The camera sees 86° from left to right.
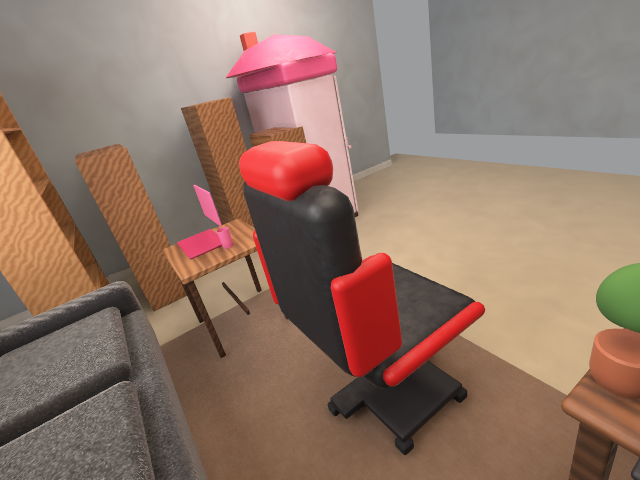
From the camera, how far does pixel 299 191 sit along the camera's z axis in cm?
91.3

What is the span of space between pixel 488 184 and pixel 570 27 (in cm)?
230.6

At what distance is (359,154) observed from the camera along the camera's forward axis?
4.70 meters

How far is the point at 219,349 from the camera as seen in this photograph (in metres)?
2.10

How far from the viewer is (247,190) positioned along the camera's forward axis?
3.917ft

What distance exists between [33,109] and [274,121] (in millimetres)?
1942

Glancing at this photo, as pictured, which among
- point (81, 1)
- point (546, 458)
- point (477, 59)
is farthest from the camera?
point (477, 59)

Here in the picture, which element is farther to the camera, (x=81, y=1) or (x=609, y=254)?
(x=81, y=1)

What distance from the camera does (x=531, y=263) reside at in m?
2.34

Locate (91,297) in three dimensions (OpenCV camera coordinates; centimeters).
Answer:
(-123.9, 31.2, 185.8)

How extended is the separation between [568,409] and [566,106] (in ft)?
16.59

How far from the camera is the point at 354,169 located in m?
4.72

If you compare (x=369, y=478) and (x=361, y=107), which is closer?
(x=369, y=478)

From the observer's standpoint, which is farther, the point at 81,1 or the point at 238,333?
the point at 81,1

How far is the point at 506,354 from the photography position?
173.2 centimetres

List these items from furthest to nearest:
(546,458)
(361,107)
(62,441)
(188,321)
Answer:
(361,107) → (188,321) → (546,458) → (62,441)

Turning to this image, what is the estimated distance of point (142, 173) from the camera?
3305 millimetres

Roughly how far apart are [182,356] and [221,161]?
167.8cm

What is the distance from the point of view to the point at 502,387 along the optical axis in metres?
1.57

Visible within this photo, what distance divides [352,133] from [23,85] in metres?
3.33

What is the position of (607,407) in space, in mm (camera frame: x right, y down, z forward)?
(579, 337, 690)

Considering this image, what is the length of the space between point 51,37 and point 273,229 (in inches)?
116.80

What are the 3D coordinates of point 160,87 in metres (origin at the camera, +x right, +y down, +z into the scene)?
(-1.488, -1.423, 3.197)
